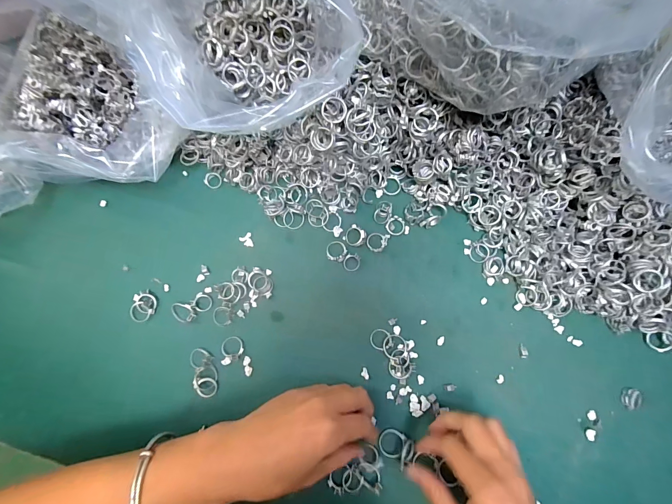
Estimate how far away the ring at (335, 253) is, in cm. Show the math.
Opposite edges: (337, 240), (337, 262)
True span ≈ 2.3 cm
Span in pixels = 262 − 240 = 22 px
Focal length ≈ 330 px
Depth = focal length × true span / span in pixels = 330 × 2.3 / 22 = 34.5 cm
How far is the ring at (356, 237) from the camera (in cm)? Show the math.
Opposite edges: (355, 224), (355, 246)
True span ≈ 2.4 cm
Span in pixels = 246 − 224 = 22 px
Depth = focal length × true span / span in pixels = 330 × 2.4 / 22 = 36.0 cm
